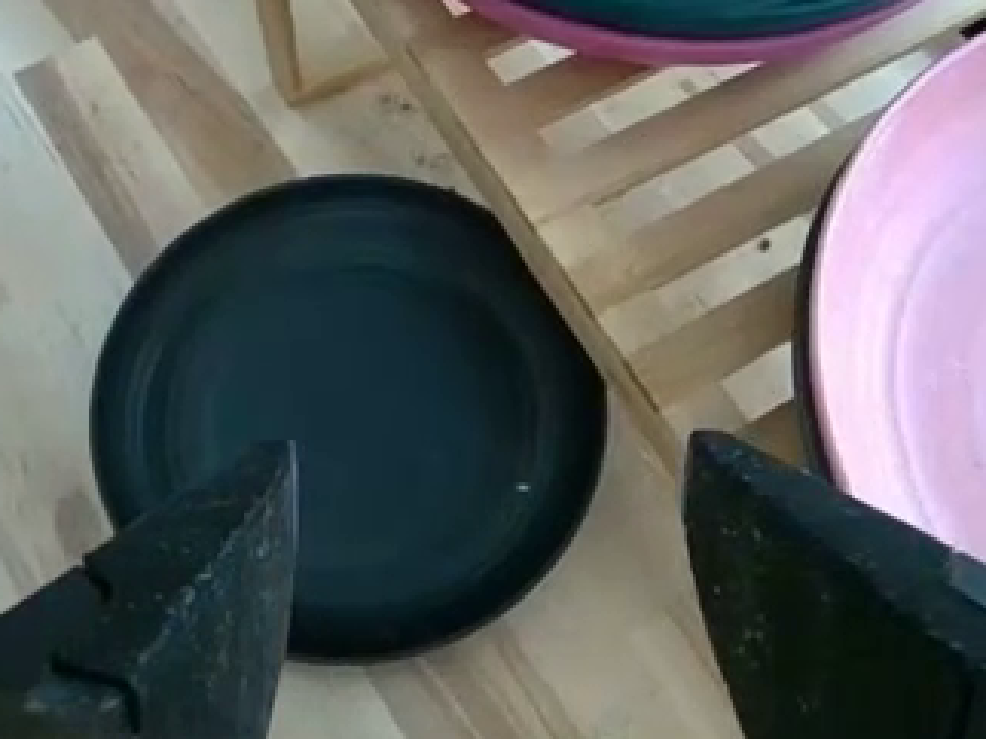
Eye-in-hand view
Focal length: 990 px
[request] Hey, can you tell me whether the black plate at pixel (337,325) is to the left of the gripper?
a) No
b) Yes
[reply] b
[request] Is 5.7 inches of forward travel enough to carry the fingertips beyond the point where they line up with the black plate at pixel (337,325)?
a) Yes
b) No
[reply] b
